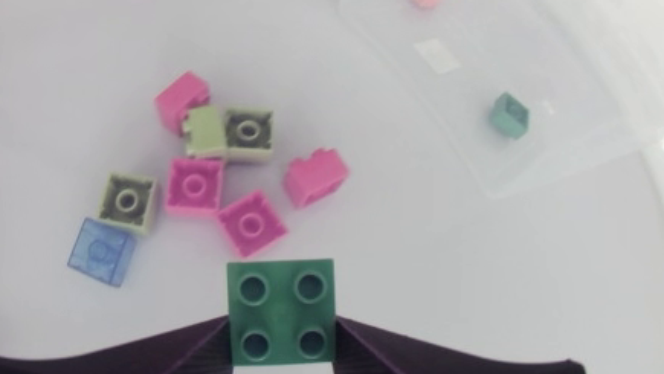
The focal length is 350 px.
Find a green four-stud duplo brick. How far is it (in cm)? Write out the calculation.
Location: (281, 315)
Endpoints: (228, 315), (335, 310)
Size in pixels = √((335 - 228)² + (315 - 310)²) = 107 px
True size ≈ 3.0 cm
Depth = focal length · true size / size in pixels = 350 · 3.0 / 107 = 9.8 cm
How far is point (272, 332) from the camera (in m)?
0.09
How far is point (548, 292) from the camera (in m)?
0.24
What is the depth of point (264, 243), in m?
0.19
